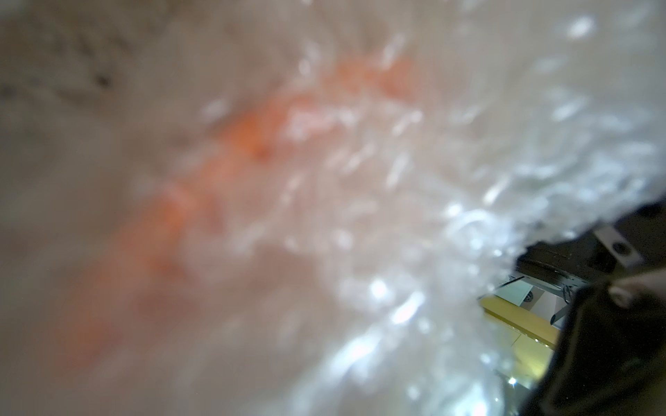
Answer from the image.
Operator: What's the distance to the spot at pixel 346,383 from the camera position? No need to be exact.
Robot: 53 millimetres
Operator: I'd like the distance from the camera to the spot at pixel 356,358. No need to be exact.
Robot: 48 millimetres
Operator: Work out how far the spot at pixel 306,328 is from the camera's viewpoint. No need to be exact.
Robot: 44 millimetres
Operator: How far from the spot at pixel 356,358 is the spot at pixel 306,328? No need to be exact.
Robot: 13 millimetres
